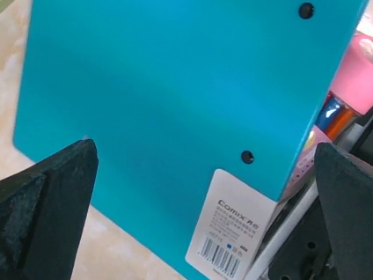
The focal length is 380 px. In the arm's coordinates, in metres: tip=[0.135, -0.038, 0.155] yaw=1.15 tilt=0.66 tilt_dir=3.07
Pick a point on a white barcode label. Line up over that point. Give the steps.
White barcode label: at (231, 231)
Where the gripper would land: (233, 107)
Gap right in the picture ≈ 0.000 m
Gap up in the picture ≈ -0.079 m
Picture right, in the arm's axes = (cos(yaw), sin(yaw)) = (cos(1.15), sin(1.15)) = (0.408, 0.913)
Picture up, in the arm's axes = (-sin(yaw), cos(yaw)) = (-0.913, 0.408)
Move = gap right * picture right + gap up * picture up = 0.000 * (0.408, 0.913) + (-0.079) * (-0.913, 0.408) = (0.072, -0.032) m
Goal = tip + move = (0.135, -0.038) + (0.072, -0.032) = (0.207, -0.070) m
Length of the move = sqrt(0.072^2 + (-0.032)^2) = 0.079 m
Lined up before the move (within 0.02 m)? 0.079 >= 0.02, so no
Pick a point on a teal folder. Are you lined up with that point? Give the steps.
Teal folder: at (175, 25)
Where the gripper would land: (233, 107)
Gap right in the picture ≈ -0.039 m
Gap up in the picture ≈ 0.044 m
Picture right, in the arm's axes = (cos(yaw), sin(yaw)) = (cos(1.15), sin(1.15)) = (0.408, 0.913)
Picture up, in the arm's axes = (-sin(yaw), cos(yaw)) = (-0.913, 0.408)
Move = gap right * picture right + gap up * picture up = -0.039 * (0.408, 0.913) + 0.044 * (-0.913, 0.408) = (-0.056, -0.018) m
Goal = tip + move = (0.135, -0.038) + (-0.056, -0.018) = (0.079, -0.056) m
Length of the move = sqrt((-0.056)^2 + (-0.018)^2) = 0.059 m
Lined up (within 0.02 m)? 0.059 >= 0.02, so no
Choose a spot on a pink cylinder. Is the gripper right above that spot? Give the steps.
Pink cylinder: at (372, 64)
Where the gripper would land: (233, 107)
Gap right in the picture ≈ 0.077 m
Gap up in the picture ≈ 0.022 m
Picture right, in the arm's axes = (cos(yaw), sin(yaw)) = (cos(1.15), sin(1.15)) = (0.408, 0.913)
Picture up, in the arm's axes = (-sin(yaw), cos(yaw)) = (-0.913, 0.408)
Move = gap right * picture right + gap up * picture up = 0.077 * (0.408, 0.913) + 0.022 * (-0.913, 0.408) = (0.011, 0.079) m
Goal = tip + move = (0.135, -0.038) + (0.011, 0.079) = (0.146, 0.041) m
Length of the move = sqrt(0.011^2 + 0.079^2) = 0.080 m
Lined up (within 0.02 m)? 0.080 >= 0.02, so no
